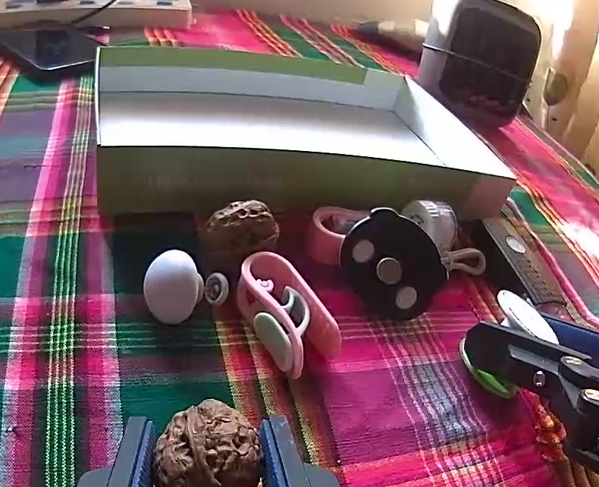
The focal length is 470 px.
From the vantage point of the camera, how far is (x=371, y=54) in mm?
551

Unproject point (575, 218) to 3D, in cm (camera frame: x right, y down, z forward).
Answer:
(24.0, -3.0, 35.3)

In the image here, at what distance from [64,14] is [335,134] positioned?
0.320 metres

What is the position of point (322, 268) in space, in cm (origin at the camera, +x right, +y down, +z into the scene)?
(1.0, 1.1, 20.6)

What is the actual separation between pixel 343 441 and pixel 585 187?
1.415 feet

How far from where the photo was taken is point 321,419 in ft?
0.483

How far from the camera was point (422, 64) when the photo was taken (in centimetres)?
42.1

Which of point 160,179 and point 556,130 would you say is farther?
point 556,130

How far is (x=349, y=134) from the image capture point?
32.1 cm

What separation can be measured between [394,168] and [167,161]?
111 millimetres

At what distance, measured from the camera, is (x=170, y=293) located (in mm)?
151

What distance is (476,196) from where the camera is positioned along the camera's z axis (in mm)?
264

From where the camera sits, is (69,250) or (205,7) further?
(205,7)

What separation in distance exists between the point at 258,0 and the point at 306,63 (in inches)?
14.40

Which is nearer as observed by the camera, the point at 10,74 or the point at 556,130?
the point at 10,74

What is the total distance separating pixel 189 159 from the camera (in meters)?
0.190

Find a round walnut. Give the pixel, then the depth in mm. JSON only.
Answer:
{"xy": [205, 467], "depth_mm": 91}

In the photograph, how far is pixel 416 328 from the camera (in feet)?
0.636
